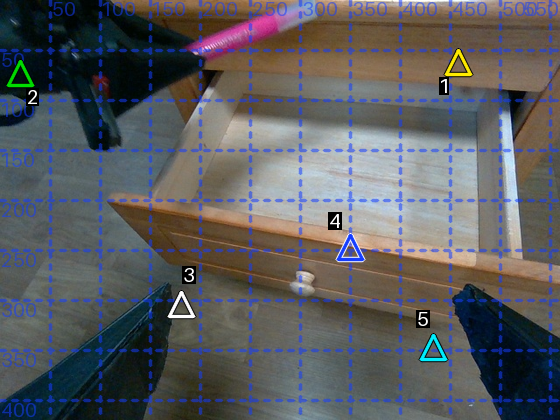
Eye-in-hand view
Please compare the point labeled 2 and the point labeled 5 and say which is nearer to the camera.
point labeled 2
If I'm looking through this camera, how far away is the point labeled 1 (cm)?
31.2
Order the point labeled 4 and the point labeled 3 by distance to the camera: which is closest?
point labeled 4
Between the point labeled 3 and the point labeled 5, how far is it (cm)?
46.5
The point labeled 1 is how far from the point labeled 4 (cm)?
20.1
